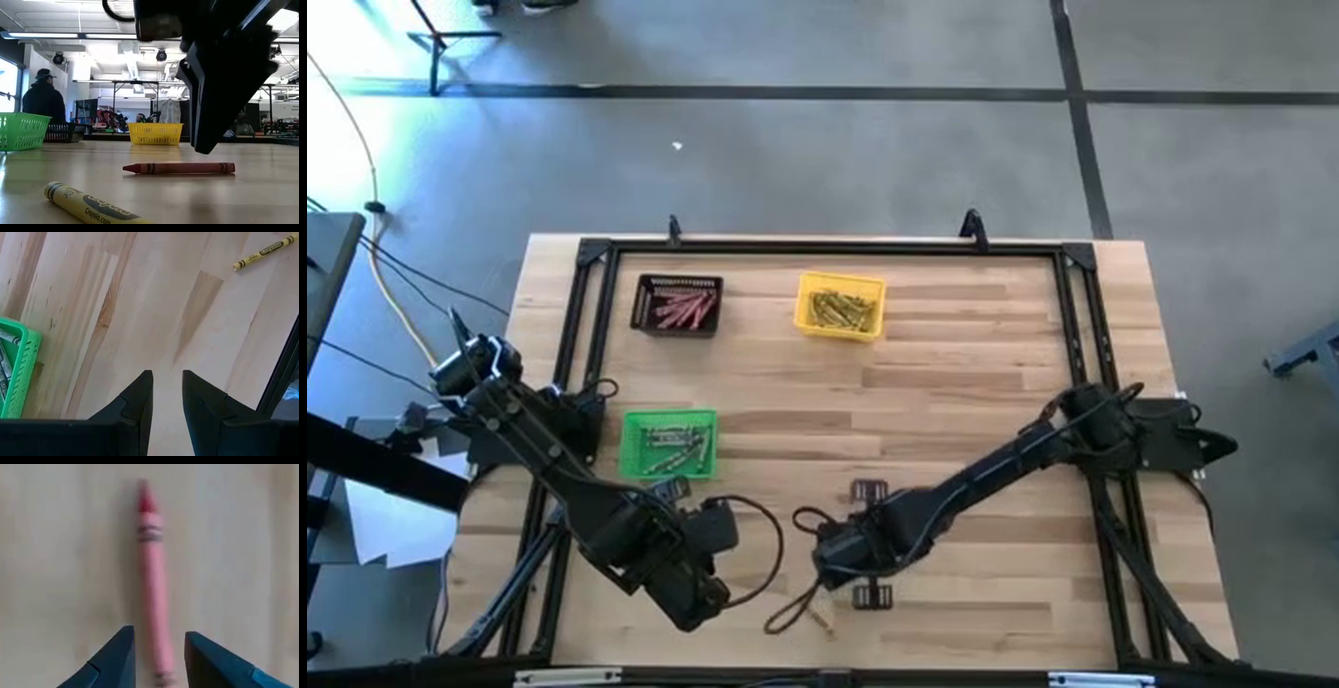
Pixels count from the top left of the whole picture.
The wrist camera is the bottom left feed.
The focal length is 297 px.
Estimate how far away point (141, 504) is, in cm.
12.4
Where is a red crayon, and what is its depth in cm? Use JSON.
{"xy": [155, 591], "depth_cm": 12.7}
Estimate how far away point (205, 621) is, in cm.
13.1
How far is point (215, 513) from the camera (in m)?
0.125
